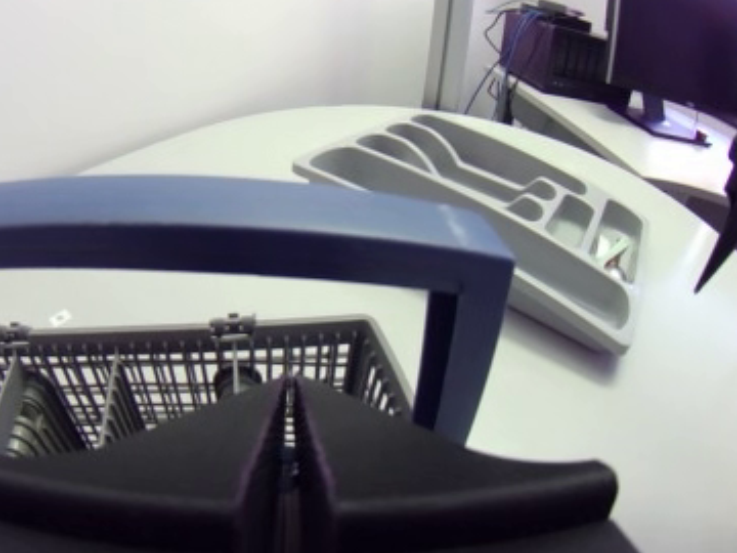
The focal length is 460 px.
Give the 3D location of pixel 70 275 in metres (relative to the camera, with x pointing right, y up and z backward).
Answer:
(-0.270, 0.000, -0.361)

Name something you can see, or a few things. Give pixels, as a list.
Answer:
- cutlery basket (72, 371)

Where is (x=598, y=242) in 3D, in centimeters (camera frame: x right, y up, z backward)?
(27.5, 3.8, -50.2)

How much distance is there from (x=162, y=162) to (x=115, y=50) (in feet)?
0.58

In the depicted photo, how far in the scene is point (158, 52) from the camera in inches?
22.29

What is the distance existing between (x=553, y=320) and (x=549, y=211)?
0.14 meters

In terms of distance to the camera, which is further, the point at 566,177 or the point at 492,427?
the point at 566,177

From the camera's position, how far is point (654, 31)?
2.913ft

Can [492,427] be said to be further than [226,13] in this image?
No

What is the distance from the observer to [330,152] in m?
0.49

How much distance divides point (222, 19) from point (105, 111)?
0.25 metres

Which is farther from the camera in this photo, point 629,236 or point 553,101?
point 553,101

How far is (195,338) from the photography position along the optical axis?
0.560 ft

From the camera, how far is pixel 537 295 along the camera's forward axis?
360mm

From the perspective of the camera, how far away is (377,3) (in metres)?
0.94

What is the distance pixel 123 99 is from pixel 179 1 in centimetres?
17.1

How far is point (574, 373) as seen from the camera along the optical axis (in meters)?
0.34

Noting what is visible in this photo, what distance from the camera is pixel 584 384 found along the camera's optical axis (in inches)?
13.28
